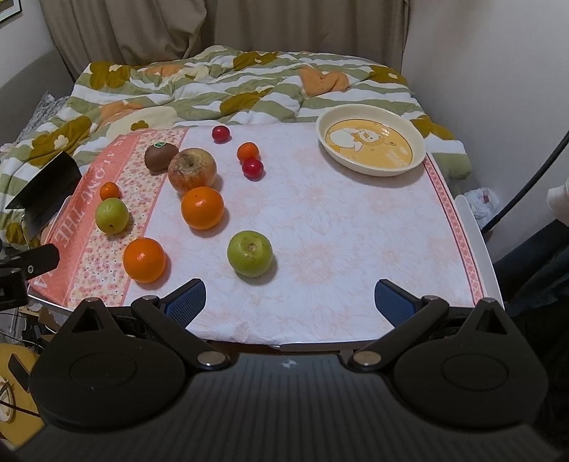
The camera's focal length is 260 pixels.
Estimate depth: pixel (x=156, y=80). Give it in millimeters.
I'd say 968 mm.
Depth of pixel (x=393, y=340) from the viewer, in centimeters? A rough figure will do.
6 cm, roughly.
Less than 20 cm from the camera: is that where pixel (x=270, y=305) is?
No
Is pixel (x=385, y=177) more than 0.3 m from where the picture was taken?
Yes
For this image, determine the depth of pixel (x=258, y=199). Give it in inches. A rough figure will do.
The camera is 15 in from pixel (x=258, y=199).
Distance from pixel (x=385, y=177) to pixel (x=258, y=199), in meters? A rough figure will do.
I'd say 0.21 m.
